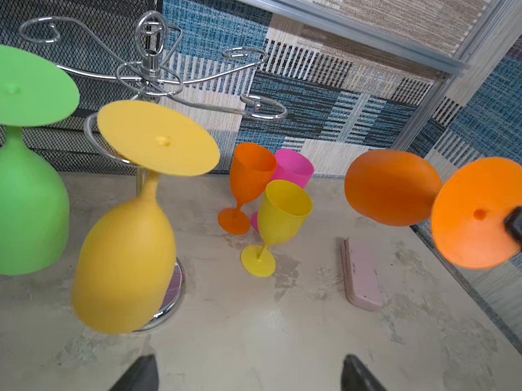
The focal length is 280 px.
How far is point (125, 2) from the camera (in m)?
0.44
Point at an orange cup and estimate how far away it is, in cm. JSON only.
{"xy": [249, 189], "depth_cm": 52.4}
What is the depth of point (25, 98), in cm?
17.6
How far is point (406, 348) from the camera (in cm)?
54.1
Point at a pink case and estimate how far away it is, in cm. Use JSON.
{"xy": [363, 291], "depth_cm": 56.7}
